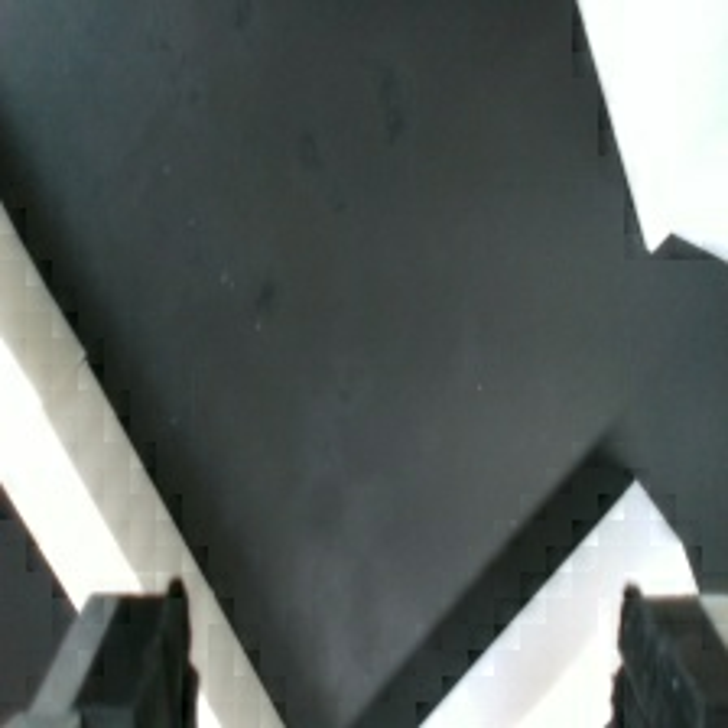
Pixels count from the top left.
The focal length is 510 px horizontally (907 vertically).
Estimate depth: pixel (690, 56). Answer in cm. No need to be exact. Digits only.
18
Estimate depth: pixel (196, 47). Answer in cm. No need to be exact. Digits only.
17
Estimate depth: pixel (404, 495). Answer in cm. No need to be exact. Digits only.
20
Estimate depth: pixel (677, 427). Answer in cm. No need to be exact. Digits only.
20
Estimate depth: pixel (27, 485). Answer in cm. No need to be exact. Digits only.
16
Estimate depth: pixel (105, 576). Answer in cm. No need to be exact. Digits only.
17
